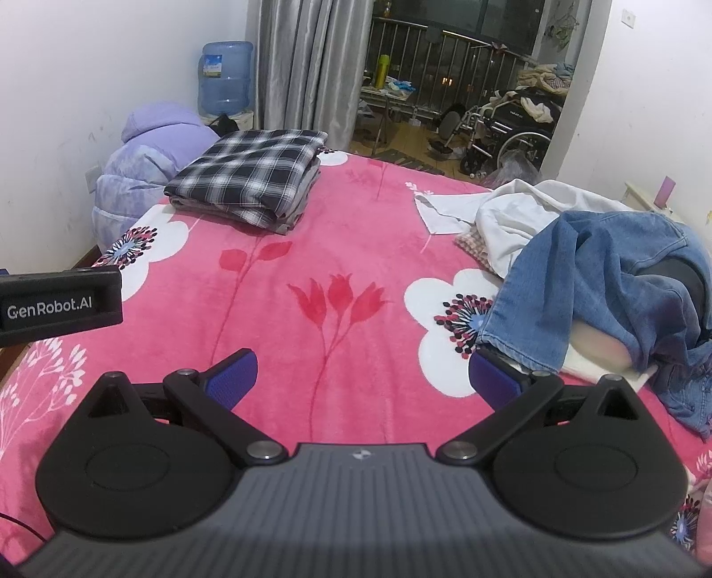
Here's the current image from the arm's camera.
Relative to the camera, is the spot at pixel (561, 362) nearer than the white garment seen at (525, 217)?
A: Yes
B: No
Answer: A
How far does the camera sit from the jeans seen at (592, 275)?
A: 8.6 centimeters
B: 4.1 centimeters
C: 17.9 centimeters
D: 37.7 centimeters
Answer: D
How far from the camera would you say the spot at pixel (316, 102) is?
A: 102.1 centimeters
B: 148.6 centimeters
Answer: B
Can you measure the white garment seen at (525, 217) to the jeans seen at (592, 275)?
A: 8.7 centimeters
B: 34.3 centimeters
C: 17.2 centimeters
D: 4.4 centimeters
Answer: C
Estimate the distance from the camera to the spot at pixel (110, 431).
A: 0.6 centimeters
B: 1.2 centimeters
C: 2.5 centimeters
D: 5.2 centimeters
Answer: D
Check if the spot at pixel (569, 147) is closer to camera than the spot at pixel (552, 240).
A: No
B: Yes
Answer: A
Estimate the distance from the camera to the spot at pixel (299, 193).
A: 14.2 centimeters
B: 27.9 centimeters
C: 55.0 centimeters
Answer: C
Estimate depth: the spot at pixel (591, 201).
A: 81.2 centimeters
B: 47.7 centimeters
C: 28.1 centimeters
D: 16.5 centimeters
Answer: B
